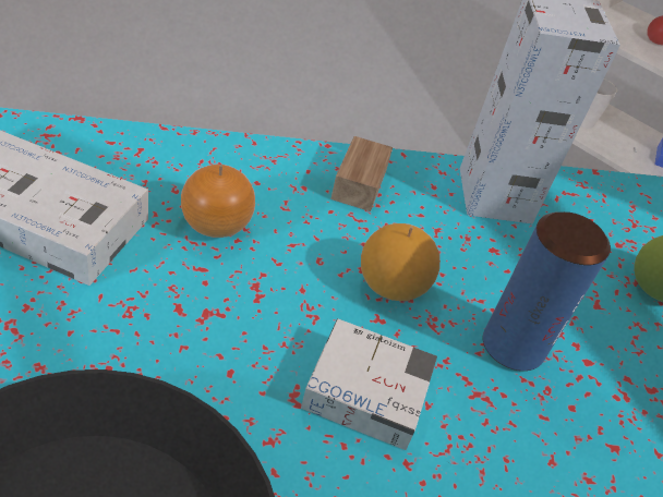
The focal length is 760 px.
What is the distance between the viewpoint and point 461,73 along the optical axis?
93.50 inches

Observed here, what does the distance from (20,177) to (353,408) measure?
34.6cm

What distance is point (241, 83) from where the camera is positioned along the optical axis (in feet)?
7.055

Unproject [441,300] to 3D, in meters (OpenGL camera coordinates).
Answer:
(0.095, -0.045, -0.672)

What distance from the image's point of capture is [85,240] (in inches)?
23.65

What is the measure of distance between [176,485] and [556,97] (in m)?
0.440

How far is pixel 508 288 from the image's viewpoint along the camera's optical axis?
1.959 ft

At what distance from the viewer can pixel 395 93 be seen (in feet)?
7.346

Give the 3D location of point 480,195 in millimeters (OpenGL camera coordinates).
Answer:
(142, 50, -740)

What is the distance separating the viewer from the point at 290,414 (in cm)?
56.4

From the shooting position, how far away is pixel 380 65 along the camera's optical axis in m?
2.332

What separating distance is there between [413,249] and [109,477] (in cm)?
29.1

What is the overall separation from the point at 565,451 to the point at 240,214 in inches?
12.52

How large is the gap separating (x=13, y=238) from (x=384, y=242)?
30.5 cm

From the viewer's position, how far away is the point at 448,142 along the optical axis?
83.00 inches

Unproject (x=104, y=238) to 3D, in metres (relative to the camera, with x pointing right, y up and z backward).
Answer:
(-0.184, 0.008, -0.609)

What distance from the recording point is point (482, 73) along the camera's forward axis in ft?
7.855
